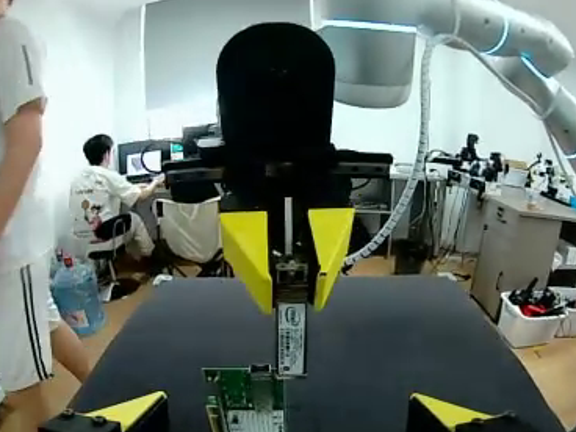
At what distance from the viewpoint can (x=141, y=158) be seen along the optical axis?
2907 millimetres

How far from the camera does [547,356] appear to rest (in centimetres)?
131.7

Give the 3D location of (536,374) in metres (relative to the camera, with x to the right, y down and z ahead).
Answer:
(1.301, 0.743, 1.196)

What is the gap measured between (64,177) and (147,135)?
3.239 ft

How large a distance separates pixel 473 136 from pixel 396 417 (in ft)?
7.396

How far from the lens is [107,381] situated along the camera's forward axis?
387 millimetres

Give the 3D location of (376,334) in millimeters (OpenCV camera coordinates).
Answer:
(147, 190, 502)

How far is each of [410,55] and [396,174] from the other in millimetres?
2305

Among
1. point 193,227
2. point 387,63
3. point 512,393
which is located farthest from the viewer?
point 193,227

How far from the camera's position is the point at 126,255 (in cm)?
256.0

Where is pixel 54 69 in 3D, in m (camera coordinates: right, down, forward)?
(-1.897, -1.335, 2.044)

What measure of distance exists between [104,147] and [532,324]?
295.0cm

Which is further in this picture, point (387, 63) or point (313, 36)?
point (387, 63)

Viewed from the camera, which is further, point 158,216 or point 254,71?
point 158,216

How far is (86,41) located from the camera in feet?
7.805

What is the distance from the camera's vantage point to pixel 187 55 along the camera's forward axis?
2846 mm

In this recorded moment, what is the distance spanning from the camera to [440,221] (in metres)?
2.678

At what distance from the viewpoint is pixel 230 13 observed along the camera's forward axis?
2.701m

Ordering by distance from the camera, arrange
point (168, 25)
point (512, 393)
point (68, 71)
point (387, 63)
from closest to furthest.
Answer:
point (387, 63) < point (512, 393) < point (68, 71) < point (168, 25)

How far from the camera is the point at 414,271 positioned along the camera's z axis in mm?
2308

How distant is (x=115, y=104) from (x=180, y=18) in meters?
1.114

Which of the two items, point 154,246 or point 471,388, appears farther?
point 154,246
